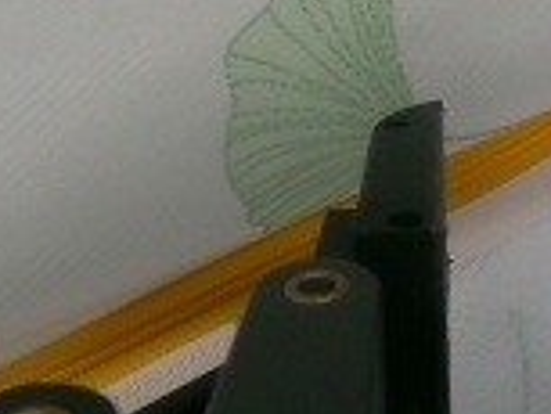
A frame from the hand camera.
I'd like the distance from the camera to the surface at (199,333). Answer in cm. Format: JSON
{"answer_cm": 13}

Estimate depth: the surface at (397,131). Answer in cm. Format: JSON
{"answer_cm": 10}

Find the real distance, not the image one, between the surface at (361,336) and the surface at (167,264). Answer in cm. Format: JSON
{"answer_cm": 7}

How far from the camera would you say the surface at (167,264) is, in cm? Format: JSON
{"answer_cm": 14}

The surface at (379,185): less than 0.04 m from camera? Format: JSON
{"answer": false}

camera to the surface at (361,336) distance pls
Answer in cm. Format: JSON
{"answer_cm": 7}

